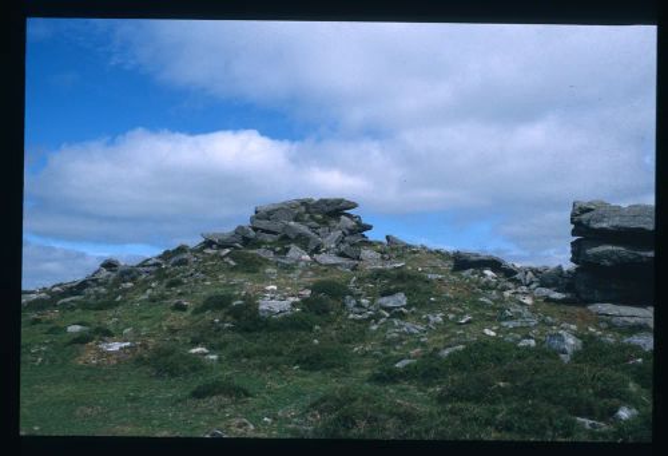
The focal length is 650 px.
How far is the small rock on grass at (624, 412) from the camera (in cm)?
926.6
